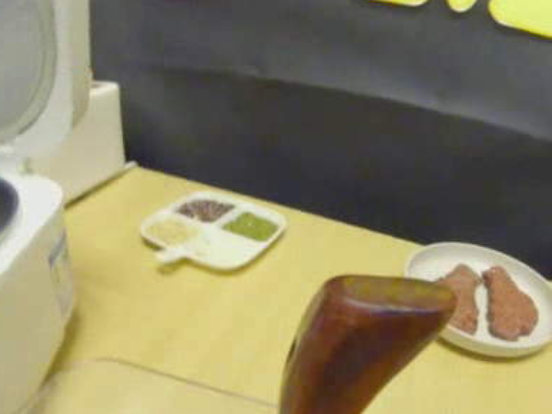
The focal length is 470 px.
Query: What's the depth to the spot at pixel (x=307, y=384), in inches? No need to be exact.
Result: 4 in.
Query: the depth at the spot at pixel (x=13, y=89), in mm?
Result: 317 mm.
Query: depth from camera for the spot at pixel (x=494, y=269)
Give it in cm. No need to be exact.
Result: 56 cm.
